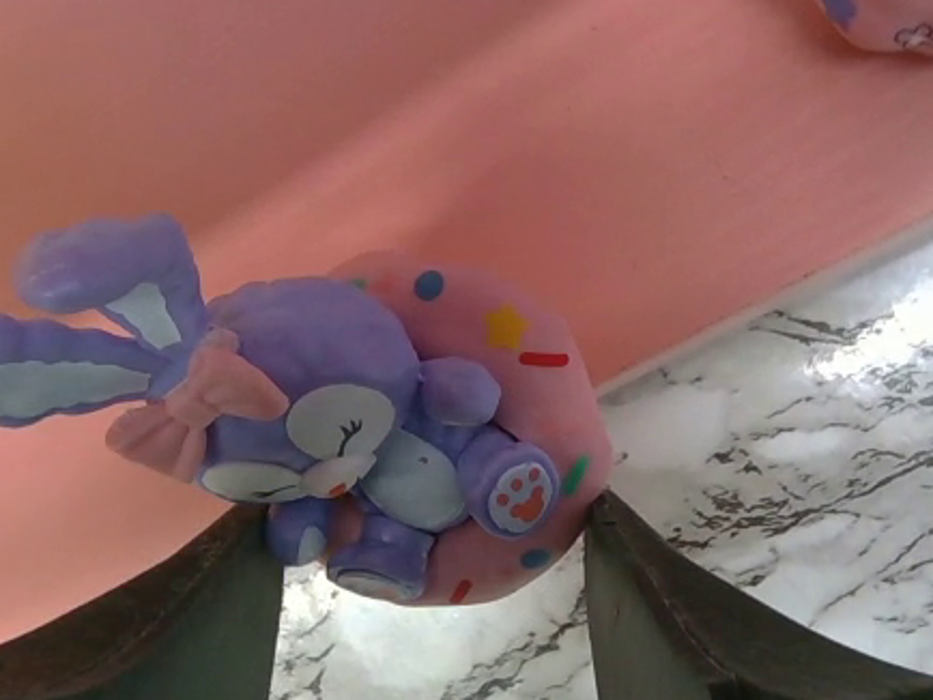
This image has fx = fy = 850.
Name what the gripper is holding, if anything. A purple bunny figurine on a pink ring
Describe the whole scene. Two dark gripper fingers hold a purple bunny figurine with a pink bow, resting on a pink ring dotted with colorful sprinkle shapes. Behind it are a smooth salmon-pink surface and a white marble-patterned surface with dark veins. Part of another pinkish object shows at the top right corner.
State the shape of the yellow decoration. A star
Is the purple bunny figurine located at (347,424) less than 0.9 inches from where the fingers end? no
